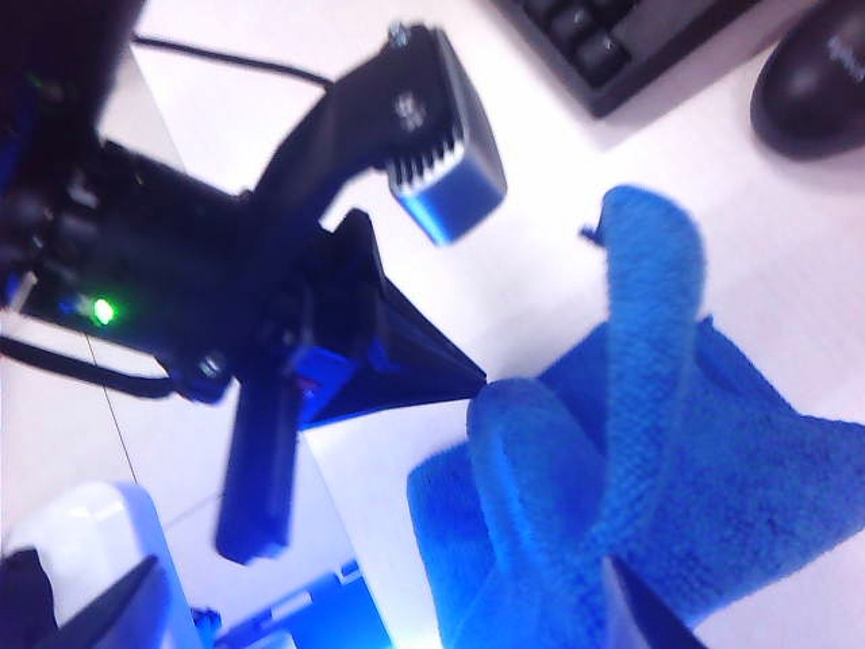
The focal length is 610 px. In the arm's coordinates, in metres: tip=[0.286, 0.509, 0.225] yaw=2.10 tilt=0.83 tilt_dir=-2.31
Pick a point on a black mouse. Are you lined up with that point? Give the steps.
Black mouse: pixel (808, 95)
Going straight down, the gripper lands at: (554, 504)
Gap right in the picture ≈ 0.106 m
Gap up in the picture ≈ 0.158 m
Picture right, in the arm's axes = (cos(yaw), sin(yaw)) = (cos(2.10), sin(2.10)) = (-0.505, 0.863)
Picture up, in the arm's axes = (-sin(yaw), cos(yaw)) = (-0.863, -0.505)
Move = gap right · picture right + gap up · picture up = 0.106 · (-0.505, 0.863) + 0.158 · (-0.863, -0.505) = (-0.190, 0.012) m
Target = tip + move = (0.286, 0.509) + (-0.190, 0.012) = (0.096, 0.521) m
Distance to move = √((-0.190)² + 0.012²) = 0.190 m
Lined up (within 0.02 m)? 0.190 ≥ 0.02, so no
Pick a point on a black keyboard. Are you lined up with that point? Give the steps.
Black keyboard: pixel (608, 47)
Going straight down, the gripper lands at: (554, 504)
Gap right in the picture ≈ 0.032 m
Gap up in the picture ≈ 0.192 m
Picture right, in the arm's axes = (cos(yaw), sin(yaw)) = (cos(2.10), sin(2.10)) = (-0.505, 0.863)
Picture up, in the arm's axes = (-sin(yaw), cos(yaw)) = (-0.863, -0.505)
Move = gap right · picture right + gap up · picture up = 0.032 · (-0.505, 0.863) + 0.192 · (-0.863, -0.505) = (-0.182, -0.069) m
Target = tip + move = (0.286, 0.509) + (-0.182, -0.069) = (0.104, 0.440) m
Distance to move = √((-0.182)² + (-0.069)²) = 0.195 m
Lined up (within 0.02 m)? 0.195 ≥ 0.02, so no
